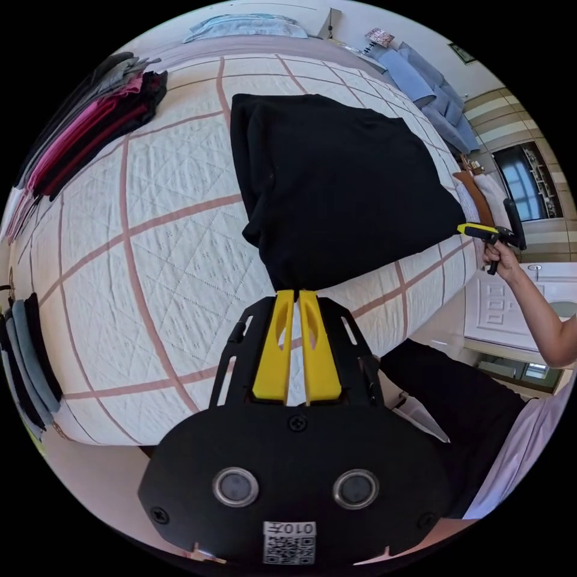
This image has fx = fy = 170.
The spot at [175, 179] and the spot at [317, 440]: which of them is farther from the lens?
The spot at [175, 179] is further away.
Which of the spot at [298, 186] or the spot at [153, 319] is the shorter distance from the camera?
The spot at [153, 319] is nearer the lens.
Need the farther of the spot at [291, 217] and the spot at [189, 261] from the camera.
The spot at [291, 217], by depth.
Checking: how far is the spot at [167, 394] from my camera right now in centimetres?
About 12.0 centimetres from the camera.
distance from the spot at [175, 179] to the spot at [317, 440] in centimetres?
About 21.6 centimetres apart.
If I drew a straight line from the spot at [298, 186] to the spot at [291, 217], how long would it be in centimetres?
About 3.3 centimetres.
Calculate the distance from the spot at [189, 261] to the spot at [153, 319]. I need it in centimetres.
That's roughly 6.2 centimetres.
